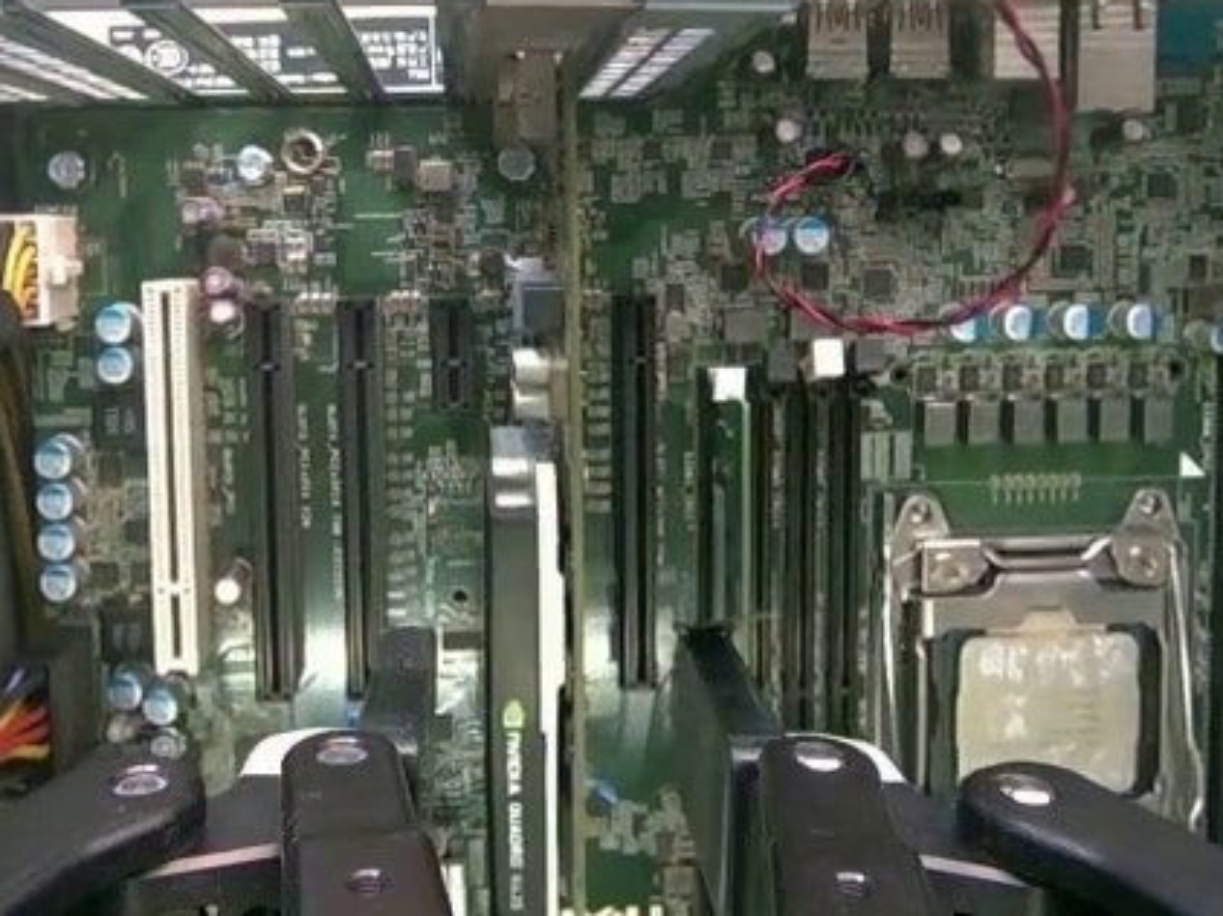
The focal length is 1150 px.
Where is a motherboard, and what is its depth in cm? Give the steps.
Position in the image: (398, 375)
Edges: (38, 525), (1215, 459)
Apparent span = √((1215 - 38)² + (525 - 459)²) = 1179 px
Physical span ≈ 27.3 cm
Distance = focal length · physical span / apparent span = 1150 · 27.3 / 1179 = 26.6 cm
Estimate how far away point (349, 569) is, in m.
0.26
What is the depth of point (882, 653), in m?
0.27
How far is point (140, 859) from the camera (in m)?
0.09
